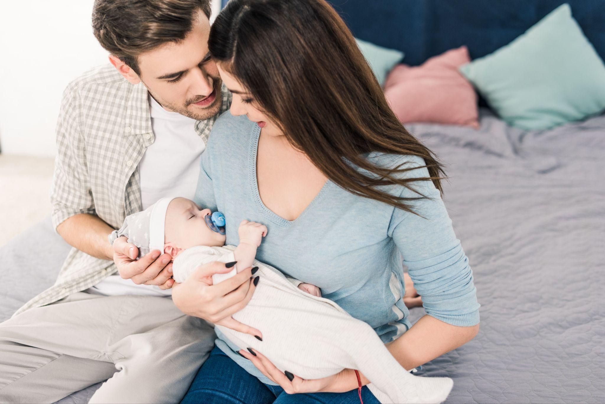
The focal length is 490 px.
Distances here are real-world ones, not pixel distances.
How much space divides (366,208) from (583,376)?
2.37ft

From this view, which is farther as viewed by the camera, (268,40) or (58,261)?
(58,261)

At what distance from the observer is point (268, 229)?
114cm

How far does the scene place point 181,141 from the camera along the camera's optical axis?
148 cm

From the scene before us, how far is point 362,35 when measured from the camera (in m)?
3.16

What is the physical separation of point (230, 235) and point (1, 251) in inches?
42.6

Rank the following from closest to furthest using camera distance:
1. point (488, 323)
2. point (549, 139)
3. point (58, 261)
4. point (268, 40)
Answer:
point (268, 40)
point (488, 323)
point (58, 261)
point (549, 139)

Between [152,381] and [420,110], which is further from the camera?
[420,110]

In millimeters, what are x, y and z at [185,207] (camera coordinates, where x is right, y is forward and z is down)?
(-305, 1265, 13)

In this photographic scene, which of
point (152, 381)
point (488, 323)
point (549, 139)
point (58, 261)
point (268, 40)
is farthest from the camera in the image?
point (549, 139)

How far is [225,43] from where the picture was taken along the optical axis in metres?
0.98

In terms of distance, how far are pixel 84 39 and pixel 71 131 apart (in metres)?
2.24

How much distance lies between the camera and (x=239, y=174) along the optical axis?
3.89 feet

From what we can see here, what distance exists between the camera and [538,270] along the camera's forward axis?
5.29 ft

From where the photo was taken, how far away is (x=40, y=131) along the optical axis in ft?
11.9

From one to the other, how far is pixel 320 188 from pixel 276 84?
10.9 inches

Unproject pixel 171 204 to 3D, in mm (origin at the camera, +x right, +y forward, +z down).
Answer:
(-342, 1271, 6)

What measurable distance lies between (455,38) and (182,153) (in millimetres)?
2265

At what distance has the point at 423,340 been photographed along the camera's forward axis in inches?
42.5

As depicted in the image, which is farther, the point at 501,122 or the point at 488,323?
the point at 501,122

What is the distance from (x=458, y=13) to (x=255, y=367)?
266cm

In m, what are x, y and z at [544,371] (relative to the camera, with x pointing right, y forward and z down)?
(0.62, 1.25, 0.43)

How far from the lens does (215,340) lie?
1297mm
